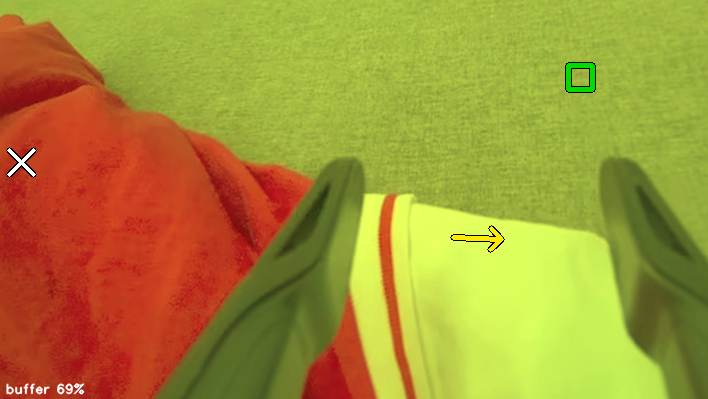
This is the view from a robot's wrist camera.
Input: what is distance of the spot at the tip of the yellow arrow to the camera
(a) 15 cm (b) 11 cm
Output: a
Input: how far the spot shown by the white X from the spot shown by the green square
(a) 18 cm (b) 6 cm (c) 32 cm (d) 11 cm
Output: a
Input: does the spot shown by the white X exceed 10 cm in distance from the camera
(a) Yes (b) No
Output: a
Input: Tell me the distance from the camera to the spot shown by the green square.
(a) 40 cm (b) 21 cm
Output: b
